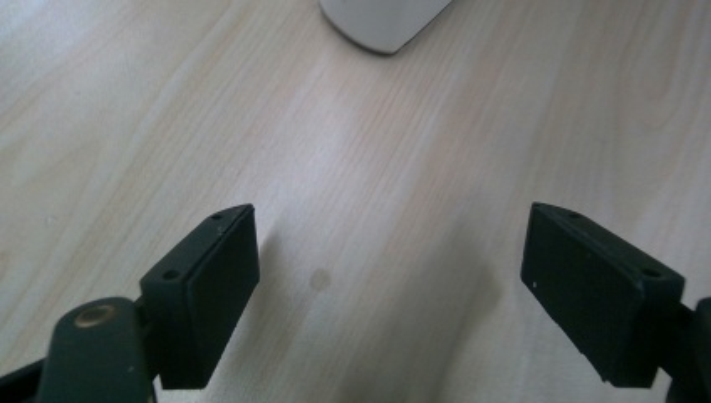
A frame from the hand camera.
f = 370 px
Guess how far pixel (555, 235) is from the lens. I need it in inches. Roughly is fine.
Around 3 inches
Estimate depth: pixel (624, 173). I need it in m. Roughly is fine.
Around 0.12 meters
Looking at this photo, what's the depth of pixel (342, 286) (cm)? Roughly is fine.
Around 11 centimeters
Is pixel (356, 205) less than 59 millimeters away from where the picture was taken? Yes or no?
No
